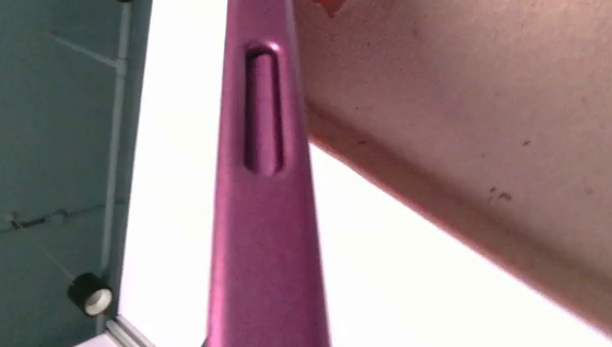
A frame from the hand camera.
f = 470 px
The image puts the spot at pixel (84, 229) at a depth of 286cm.
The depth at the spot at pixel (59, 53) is 238cm.
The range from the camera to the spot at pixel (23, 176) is 247cm.
